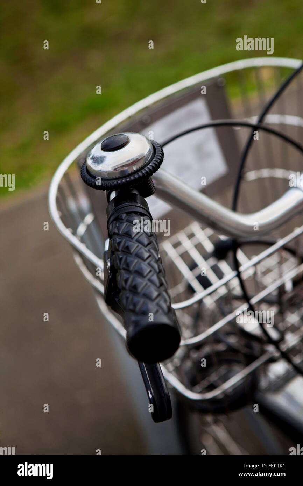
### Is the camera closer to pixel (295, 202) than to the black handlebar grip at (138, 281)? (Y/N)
N

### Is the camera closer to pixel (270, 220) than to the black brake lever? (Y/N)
N

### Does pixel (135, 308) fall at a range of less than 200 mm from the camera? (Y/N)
N

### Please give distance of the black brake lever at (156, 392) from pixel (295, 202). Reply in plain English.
Pixel (295, 202) lies at a distance from the black brake lever at (156, 392) of about 227 mm.

